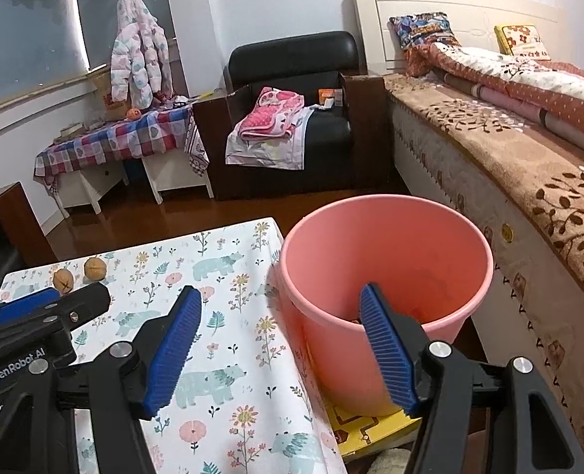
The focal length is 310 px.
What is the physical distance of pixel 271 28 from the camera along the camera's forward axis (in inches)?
64.94

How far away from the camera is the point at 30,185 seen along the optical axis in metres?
1.48

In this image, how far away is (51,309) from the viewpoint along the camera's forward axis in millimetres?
105

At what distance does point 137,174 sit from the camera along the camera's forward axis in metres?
2.04

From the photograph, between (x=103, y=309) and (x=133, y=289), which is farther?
(x=133, y=289)

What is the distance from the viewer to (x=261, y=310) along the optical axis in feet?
0.97

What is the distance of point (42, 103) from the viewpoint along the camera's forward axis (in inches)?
57.74

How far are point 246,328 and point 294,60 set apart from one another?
1716 millimetres

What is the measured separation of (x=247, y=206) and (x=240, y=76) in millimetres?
847

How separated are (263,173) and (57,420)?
4.763ft

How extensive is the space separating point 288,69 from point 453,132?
4.148 feet

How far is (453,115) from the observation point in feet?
2.42

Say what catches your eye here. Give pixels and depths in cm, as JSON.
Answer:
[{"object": "table", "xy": [229, 379], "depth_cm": 24.1}, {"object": "bucket", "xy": [388, 240], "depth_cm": 40.5}]

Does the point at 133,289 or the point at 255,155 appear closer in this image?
the point at 133,289

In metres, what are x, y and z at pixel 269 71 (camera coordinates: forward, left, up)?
(1.621, 0.126, 0.974)

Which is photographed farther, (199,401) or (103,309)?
(199,401)

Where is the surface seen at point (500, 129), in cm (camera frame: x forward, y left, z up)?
(59.2, -52.0, 25.1)

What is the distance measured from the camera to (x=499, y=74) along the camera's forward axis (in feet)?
2.29
